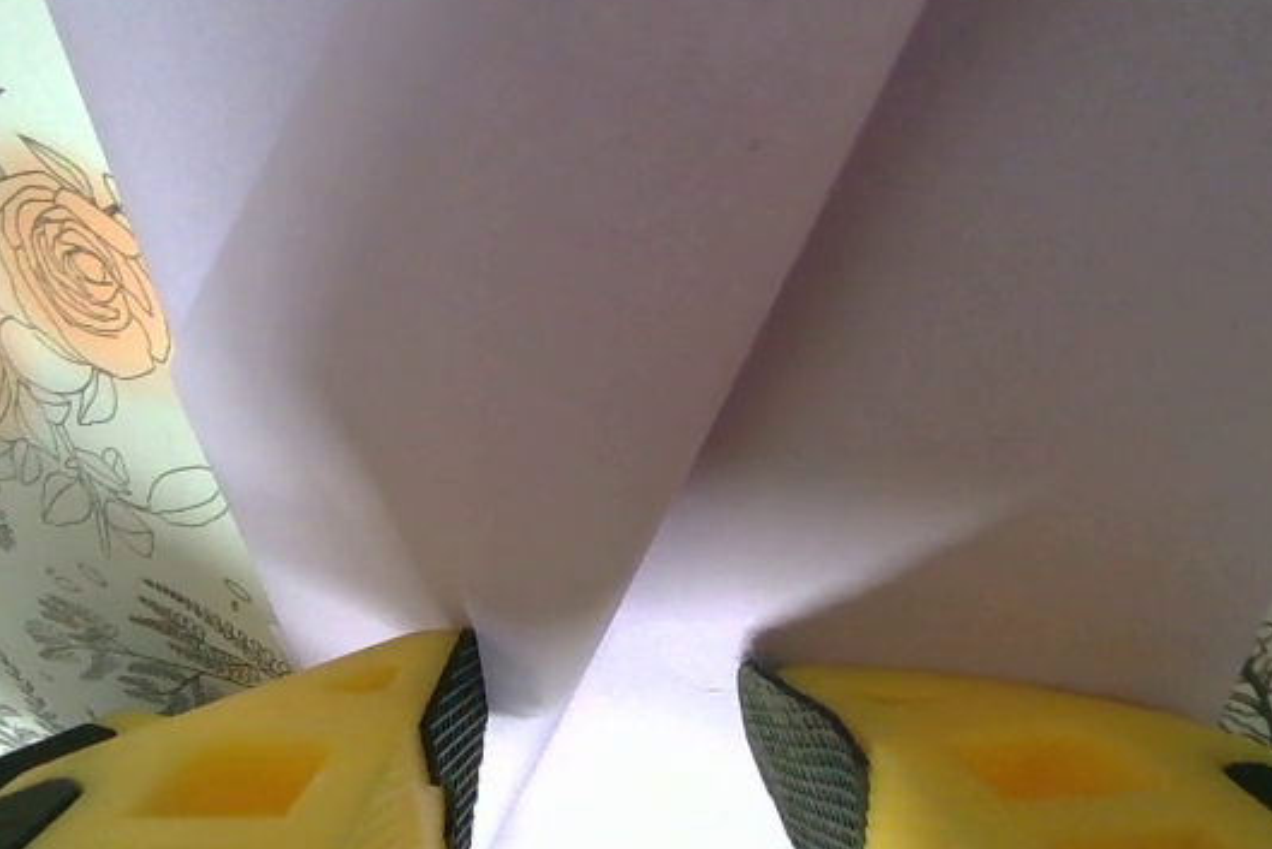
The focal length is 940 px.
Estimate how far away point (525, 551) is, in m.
0.089
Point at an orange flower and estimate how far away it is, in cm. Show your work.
Pixel: (68, 251)
Endpoints: (39, 171), (115, 376)
Apparent size = √((115 − 39)² + (376 − 171)²) = 219 px
Actual size ≈ 2.5 cm
Distance from the camera = focal length × actual size / apparent size = 940 × 2.5 / 219 = 10.7 cm
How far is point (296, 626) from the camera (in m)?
0.116
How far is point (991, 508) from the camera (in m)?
0.068
